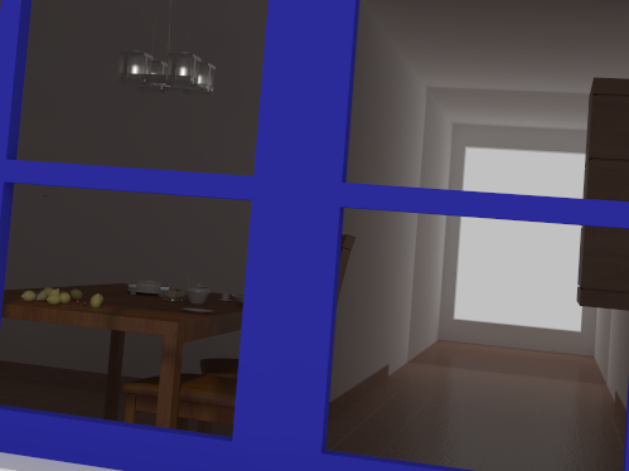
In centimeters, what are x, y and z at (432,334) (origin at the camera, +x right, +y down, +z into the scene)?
(128, 107, 1244)

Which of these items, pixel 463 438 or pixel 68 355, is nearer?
pixel 463 438

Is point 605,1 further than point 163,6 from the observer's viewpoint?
No

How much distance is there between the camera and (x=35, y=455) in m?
1.49

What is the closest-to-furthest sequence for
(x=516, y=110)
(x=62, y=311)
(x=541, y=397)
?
(x=62, y=311) → (x=541, y=397) → (x=516, y=110)

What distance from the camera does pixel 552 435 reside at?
6814 millimetres

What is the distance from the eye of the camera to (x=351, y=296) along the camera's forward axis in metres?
7.04

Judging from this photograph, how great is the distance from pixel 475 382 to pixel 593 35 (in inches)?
122

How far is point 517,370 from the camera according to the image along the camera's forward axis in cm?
1040

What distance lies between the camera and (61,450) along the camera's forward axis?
1.48 m

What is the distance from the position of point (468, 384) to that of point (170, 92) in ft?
11.8

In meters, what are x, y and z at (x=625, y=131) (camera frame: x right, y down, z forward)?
(1.61, -0.55, 5.94)

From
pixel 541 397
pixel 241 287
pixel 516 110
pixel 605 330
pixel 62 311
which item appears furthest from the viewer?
pixel 516 110

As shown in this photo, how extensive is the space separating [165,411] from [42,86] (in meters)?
4.06

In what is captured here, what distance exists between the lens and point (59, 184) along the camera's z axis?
1.48m

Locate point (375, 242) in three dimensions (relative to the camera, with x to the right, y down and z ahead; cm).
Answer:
(42, 4, 785)

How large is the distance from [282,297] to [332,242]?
9cm

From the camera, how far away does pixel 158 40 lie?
22.5 ft

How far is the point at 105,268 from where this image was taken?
690 cm

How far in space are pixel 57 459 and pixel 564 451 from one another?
5154 millimetres

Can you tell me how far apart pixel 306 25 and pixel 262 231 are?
269 millimetres

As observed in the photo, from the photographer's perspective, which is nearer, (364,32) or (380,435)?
(380,435)

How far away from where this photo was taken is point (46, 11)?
23.0 ft
